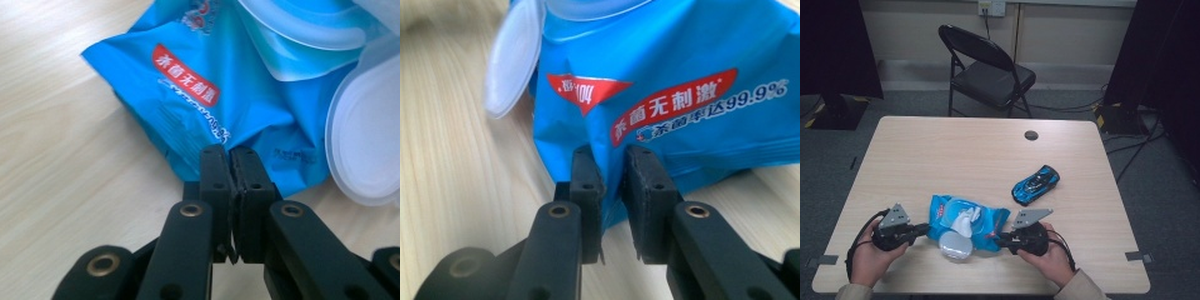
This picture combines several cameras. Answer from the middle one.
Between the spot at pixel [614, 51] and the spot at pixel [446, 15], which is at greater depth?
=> The spot at pixel [446, 15] is farther.
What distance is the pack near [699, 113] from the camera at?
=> It's 10.0 cm away.
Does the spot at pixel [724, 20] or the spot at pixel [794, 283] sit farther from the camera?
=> The spot at pixel [724, 20] lies farther out.
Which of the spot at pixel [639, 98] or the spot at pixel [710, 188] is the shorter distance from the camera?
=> The closer one is the spot at pixel [639, 98].
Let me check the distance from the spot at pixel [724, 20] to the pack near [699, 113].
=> Around 3.0 cm, point to point.
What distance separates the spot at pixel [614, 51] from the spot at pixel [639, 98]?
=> Approximately 1.7 cm.
